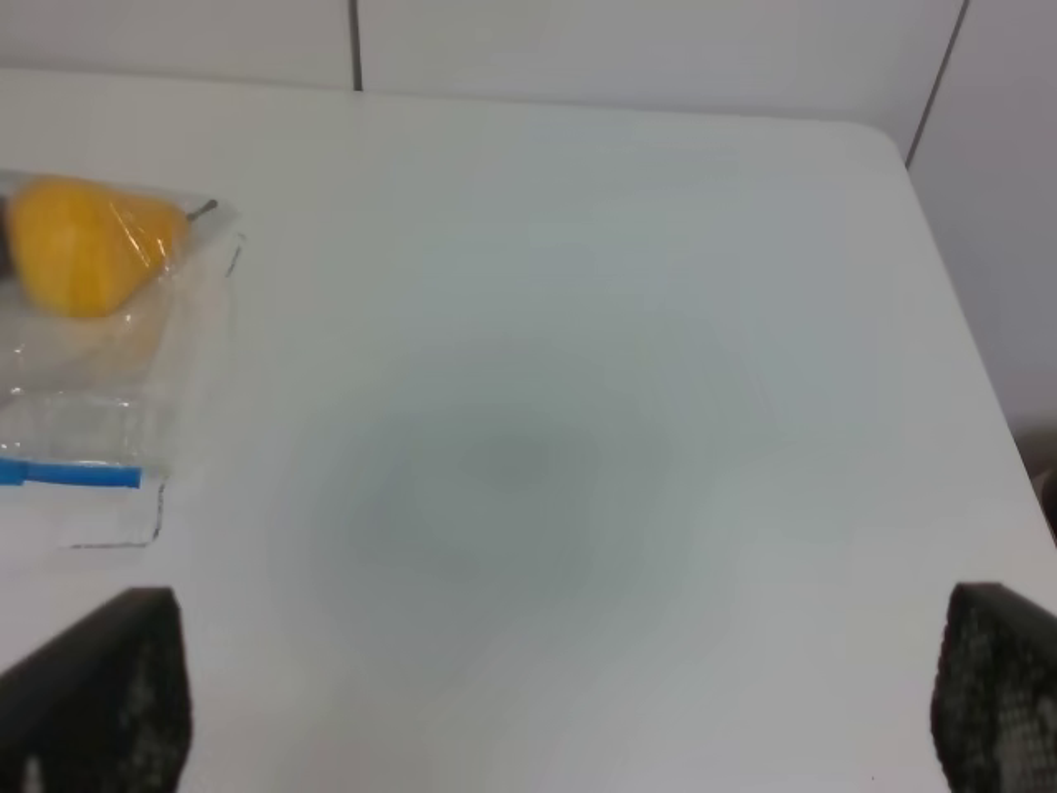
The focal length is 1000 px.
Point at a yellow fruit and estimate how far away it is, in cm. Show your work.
Position in the image: (75, 246)
Endpoints: (78, 318), (108, 186)
Size in pixels = √((108 − 78)² + (318 − 186)²) = 135 px
Physical size ≈ 7.2 cm
Distance = focal length × physical size ÷ size in pixels = 1000 × 7.2 ÷ 135 = 53.3 cm
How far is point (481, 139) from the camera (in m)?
0.672
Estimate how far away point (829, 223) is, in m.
0.638
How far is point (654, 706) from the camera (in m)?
0.411
